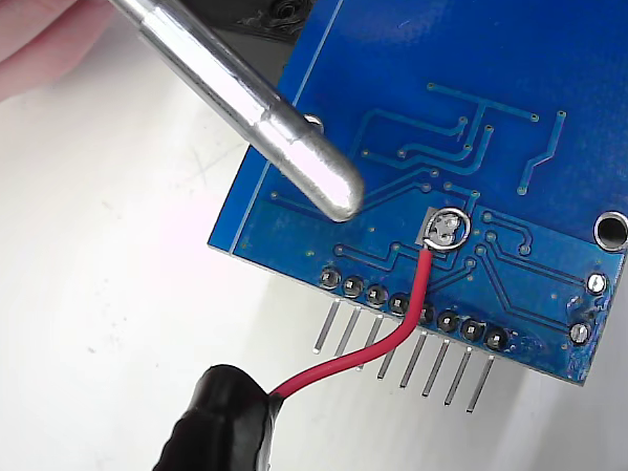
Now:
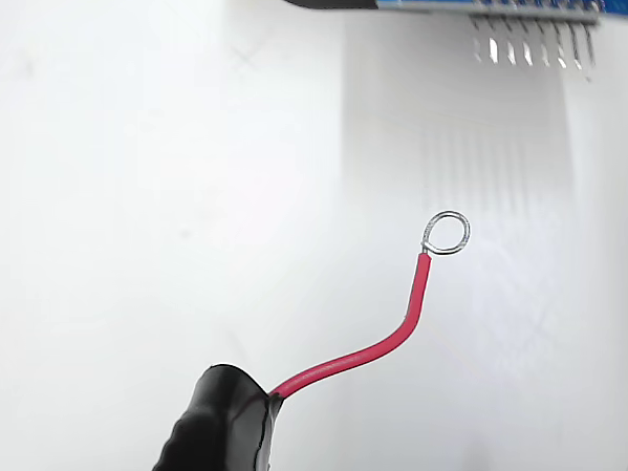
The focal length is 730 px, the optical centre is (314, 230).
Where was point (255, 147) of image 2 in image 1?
[176, 282]
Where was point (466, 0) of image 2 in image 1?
[305, 271]
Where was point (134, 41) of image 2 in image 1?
[113, 117]
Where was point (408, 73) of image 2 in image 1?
hidden
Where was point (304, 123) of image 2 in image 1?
[228, 272]
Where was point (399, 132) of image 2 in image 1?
[316, 317]
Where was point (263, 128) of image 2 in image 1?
[190, 264]
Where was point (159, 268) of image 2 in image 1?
[68, 369]
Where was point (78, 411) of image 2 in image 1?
out of view
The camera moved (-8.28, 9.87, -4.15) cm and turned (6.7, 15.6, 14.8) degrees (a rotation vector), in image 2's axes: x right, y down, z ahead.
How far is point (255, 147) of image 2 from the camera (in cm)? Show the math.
Match in image 1: (176, 282)
Lens distortion: small
Without the rotation = (176, 282) rotated by (-6.7, -15.6, -14.8) degrees = (-17, 443)
Disparity in y = 443 − 147 = 296 px
Pixels from centre = 443 − 230 = 213 px
Depth = (focal length × move down − pixels from centre × move ahead) / disparity = (730 × 9.87 − 213 × (-4.15)) / 296 = (7205.1 − (-883.95)) / 296 = 8089.05 / 296 = 27.3 cm
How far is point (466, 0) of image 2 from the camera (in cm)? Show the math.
Match in image 1: (305, 271)
Lens distortion: too large to triangulate
Estimated depth ≈ 19.3 cm
